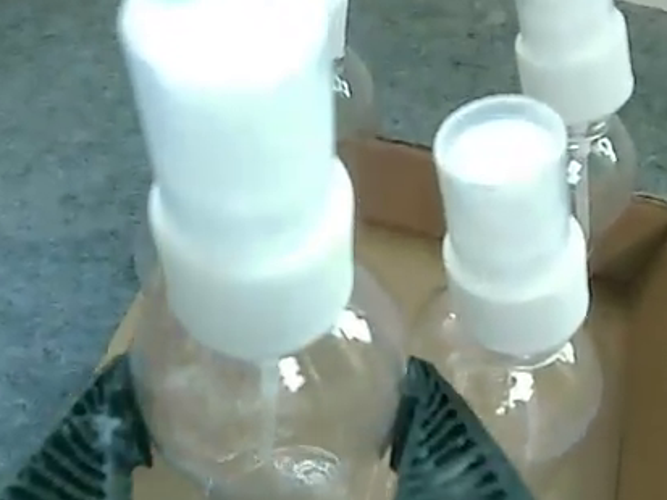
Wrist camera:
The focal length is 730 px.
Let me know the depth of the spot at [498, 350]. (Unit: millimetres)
Close to 130 millimeters.

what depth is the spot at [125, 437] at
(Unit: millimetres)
101 millimeters from the camera.

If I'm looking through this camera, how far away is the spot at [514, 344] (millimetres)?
Approximately 125 millimeters.

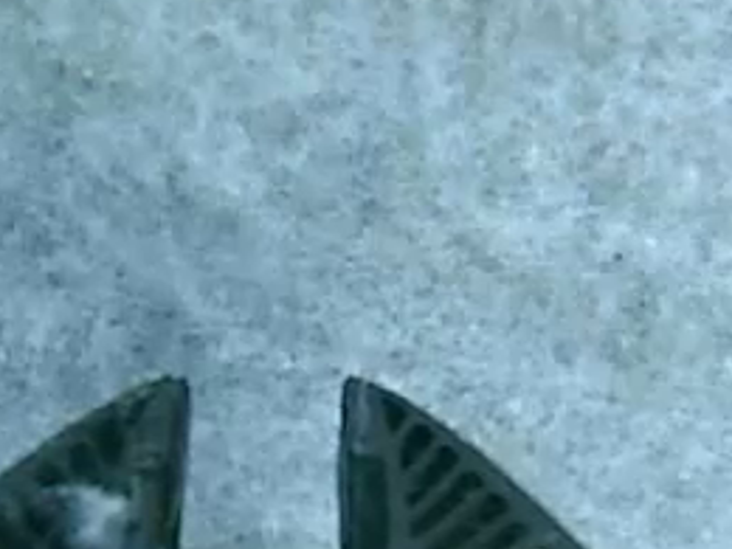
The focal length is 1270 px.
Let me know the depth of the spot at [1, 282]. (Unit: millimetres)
Close to 128 millimeters.

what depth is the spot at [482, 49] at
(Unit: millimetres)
136 millimeters from the camera.

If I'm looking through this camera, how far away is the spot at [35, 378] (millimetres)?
Approximately 128 millimeters.

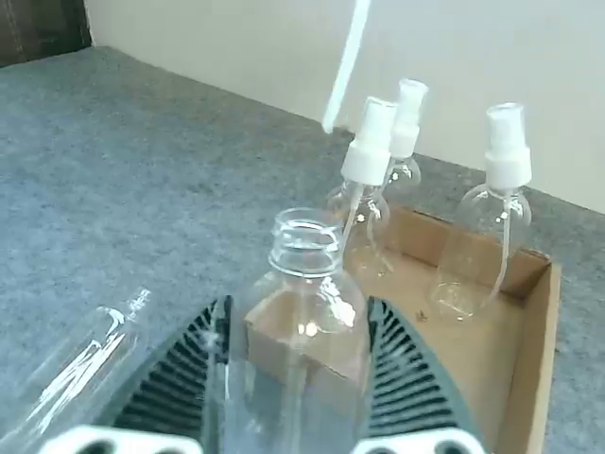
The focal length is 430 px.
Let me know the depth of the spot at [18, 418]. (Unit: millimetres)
Close to 215 millimeters.

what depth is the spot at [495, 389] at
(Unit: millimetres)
247 millimeters from the camera.

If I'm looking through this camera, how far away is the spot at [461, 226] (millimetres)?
Approximately 266 millimeters.

